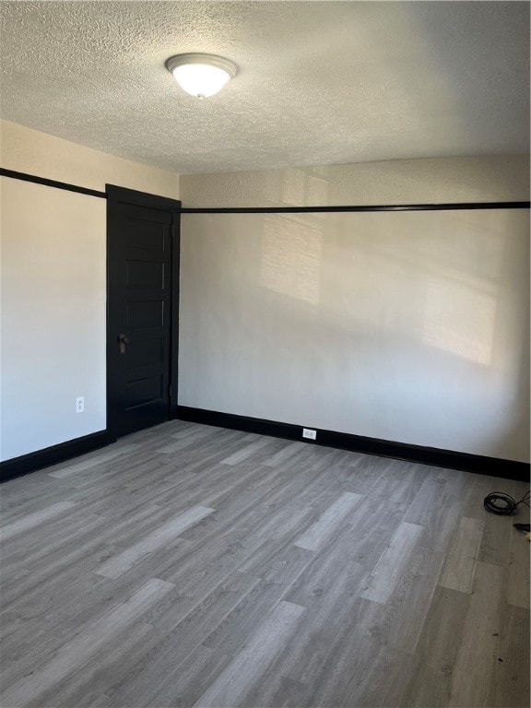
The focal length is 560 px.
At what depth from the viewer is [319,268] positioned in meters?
4.94

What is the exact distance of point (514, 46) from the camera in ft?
7.48

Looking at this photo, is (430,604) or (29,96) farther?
(29,96)

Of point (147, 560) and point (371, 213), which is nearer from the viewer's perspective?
point (147, 560)

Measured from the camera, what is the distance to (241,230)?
17.3 ft

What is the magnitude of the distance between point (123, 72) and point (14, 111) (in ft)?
3.82

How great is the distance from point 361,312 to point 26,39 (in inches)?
126

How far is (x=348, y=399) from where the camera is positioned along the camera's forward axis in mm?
4957

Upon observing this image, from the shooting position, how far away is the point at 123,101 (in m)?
3.21

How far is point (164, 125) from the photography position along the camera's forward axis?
12.1ft

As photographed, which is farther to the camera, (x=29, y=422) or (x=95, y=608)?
(x=29, y=422)

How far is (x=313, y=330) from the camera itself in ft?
16.5

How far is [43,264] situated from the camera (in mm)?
4137

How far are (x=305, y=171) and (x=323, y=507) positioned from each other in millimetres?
2889

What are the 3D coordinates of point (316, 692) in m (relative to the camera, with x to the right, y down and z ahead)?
(0.19, 1.27, 2.08)

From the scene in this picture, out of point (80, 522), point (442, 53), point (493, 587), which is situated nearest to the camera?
point (442, 53)

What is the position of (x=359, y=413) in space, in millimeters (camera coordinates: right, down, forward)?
(837, 527, 4922)

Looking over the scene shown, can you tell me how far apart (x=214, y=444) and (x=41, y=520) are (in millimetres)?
1886

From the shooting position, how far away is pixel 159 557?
3.04 meters

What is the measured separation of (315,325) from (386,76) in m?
2.59

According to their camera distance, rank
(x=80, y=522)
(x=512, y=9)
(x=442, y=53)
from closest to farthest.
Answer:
1. (x=512, y=9)
2. (x=442, y=53)
3. (x=80, y=522)

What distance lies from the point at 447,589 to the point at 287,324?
286cm

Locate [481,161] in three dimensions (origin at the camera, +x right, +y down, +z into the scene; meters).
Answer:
(1.66, -1.47, 4.25)
